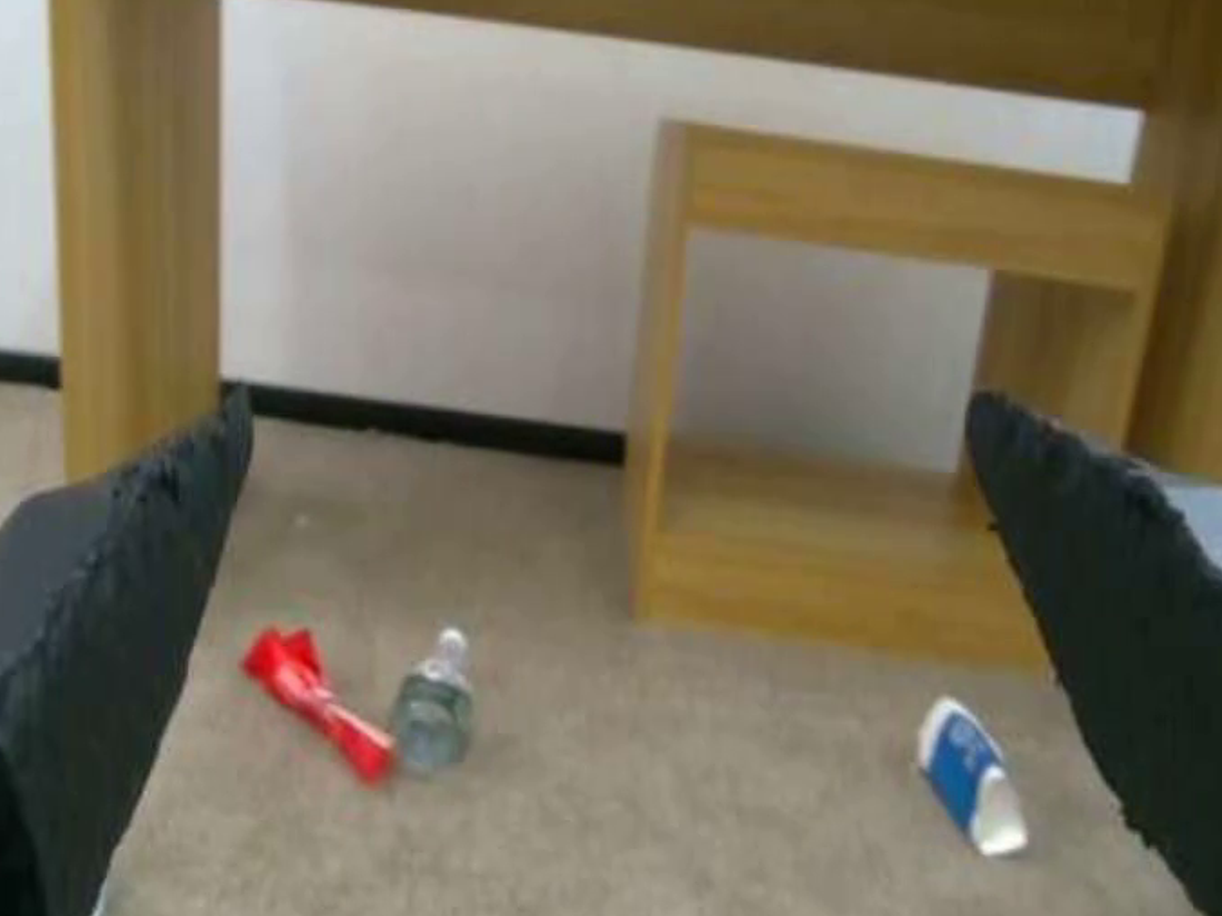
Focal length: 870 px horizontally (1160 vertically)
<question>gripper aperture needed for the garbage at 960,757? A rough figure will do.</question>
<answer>About 7 centimetres, judging by the image.</answer>
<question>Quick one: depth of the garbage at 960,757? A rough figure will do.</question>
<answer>Looks like 86 centimetres.</answer>
